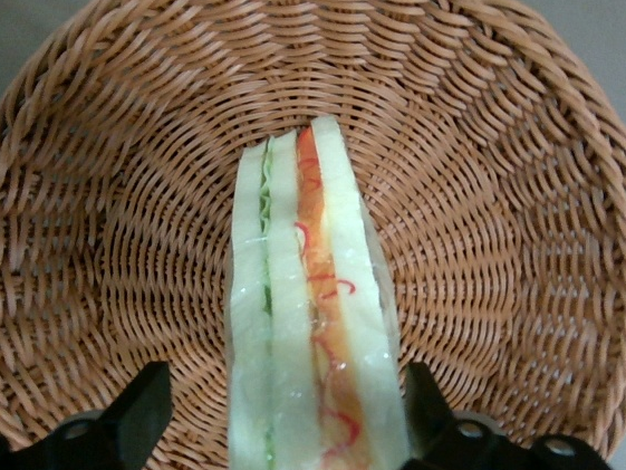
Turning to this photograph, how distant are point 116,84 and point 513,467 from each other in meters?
0.197

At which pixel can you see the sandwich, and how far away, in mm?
(310,329), 130 mm

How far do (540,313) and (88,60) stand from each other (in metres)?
0.230

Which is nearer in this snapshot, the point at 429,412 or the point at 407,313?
the point at 429,412

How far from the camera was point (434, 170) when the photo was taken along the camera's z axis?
0.688ft

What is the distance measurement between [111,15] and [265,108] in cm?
7.3

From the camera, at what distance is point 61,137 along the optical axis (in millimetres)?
187

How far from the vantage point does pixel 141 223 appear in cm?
21.9

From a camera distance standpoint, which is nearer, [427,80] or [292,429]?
[292,429]

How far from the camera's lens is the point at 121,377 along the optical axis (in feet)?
0.747

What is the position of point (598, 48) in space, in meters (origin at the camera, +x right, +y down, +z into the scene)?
(0.147, -0.096, 0.218)

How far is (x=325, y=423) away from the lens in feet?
0.378

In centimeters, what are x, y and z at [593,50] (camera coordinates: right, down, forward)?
(14.4, -9.5, 21.8)

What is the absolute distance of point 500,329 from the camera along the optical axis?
0.219 m

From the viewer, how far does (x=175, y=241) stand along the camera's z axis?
0.220 metres

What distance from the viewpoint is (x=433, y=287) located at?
0.216 meters

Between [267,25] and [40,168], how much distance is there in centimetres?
11.4
